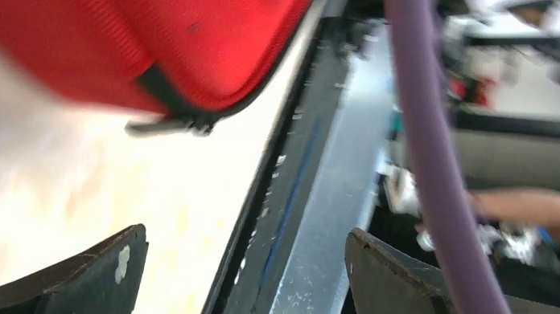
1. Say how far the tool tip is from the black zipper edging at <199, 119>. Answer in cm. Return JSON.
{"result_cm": 5.3}
